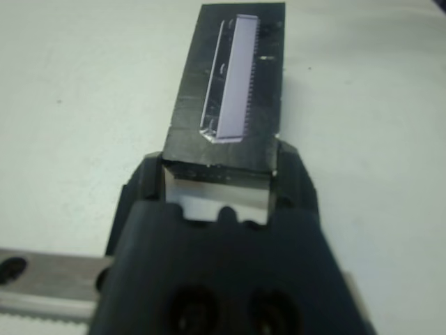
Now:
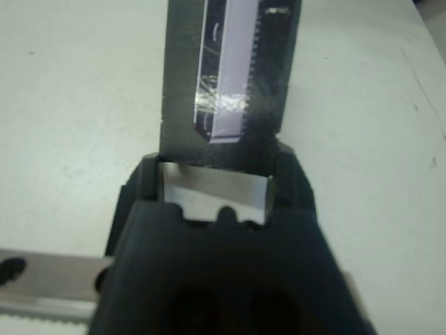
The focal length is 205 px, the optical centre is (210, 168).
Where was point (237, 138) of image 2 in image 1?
moved
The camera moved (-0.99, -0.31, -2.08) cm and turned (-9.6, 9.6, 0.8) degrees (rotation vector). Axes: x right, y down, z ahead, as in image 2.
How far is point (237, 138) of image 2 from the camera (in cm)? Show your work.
Same point in image 1: it moved, so can't triangulate
Estimated depth ~ 9.8 cm
